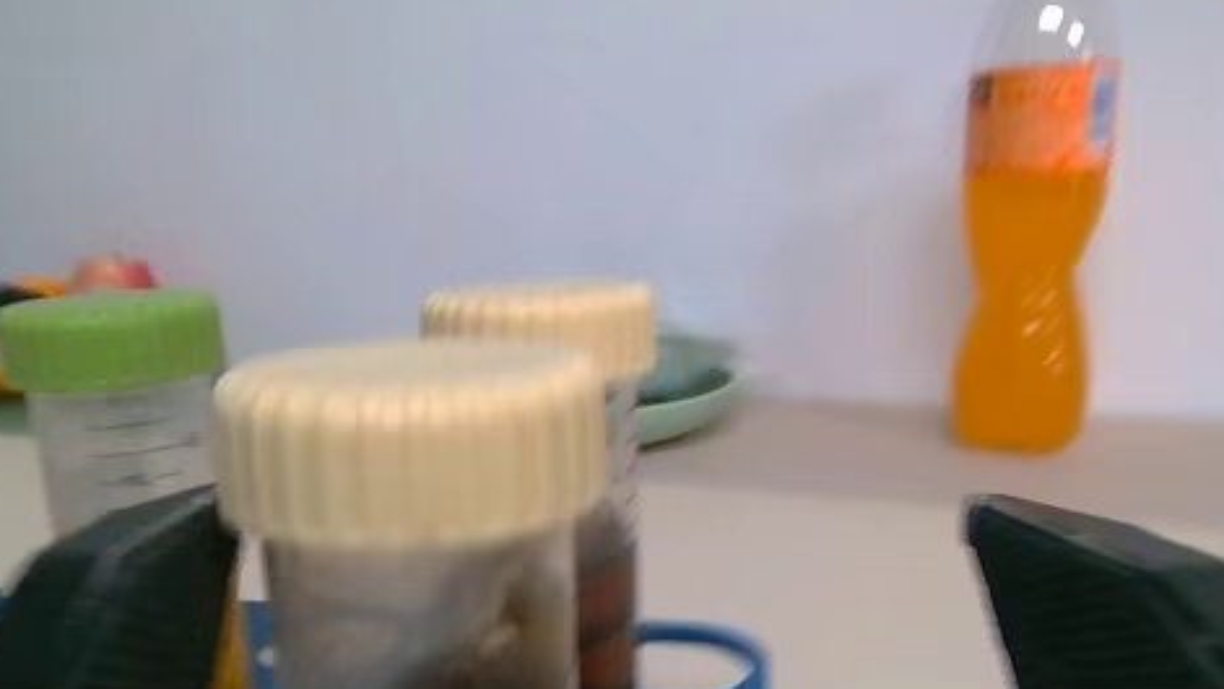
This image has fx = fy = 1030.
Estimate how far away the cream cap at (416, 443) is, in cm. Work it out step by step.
Real span ≈ 2.8 cm
Endpoints: (219, 454), (603, 434)
Apparent span = √((603 - 219)² + (454 - 434)²) = 385 px
Depth = focal length · real span / apparent span = 1030 · 2.8 / 385 = 7.5 cm
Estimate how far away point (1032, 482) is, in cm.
43.6
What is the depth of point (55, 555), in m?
0.075
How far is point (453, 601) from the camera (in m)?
0.074
